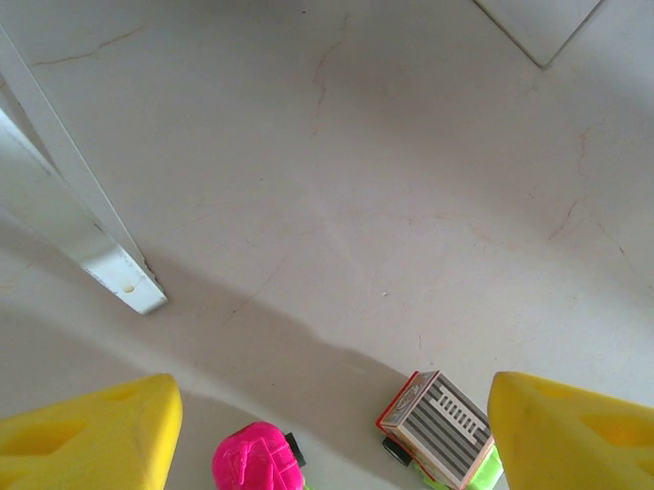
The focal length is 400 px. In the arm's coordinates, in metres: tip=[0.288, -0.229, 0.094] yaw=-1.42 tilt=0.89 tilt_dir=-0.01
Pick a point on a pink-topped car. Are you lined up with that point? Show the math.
Pink-topped car: pixel (260, 458)
Going straight down, the gripper lands at: (299, 407)
Offset right in the image: about -0.016 m
Offset up in the image: about -0.017 m
Image right, in the arm's axes = (cos(yaw), sin(yaw)) = (cos(-1.42), sin(-1.42)) = (0.150, -0.989)
Image up, in the arm's axes = (-sin(yaw), cos(yaw)) = (0.989, 0.150)
Move = offset right * image right + offset up * image up = -0.016 * (0.150, -0.989) + (-0.017) * (0.989, 0.150) = (-0.019, 0.013) m
New position = tip + move = (0.288, -0.229) + (-0.019, 0.013) = (0.269, -0.216) m
Length of the move = sqrt((-0.019)^2 + 0.013^2) = 0.023 m
Lined up (within 0.02 m)? 0.023 >= 0.02, so no
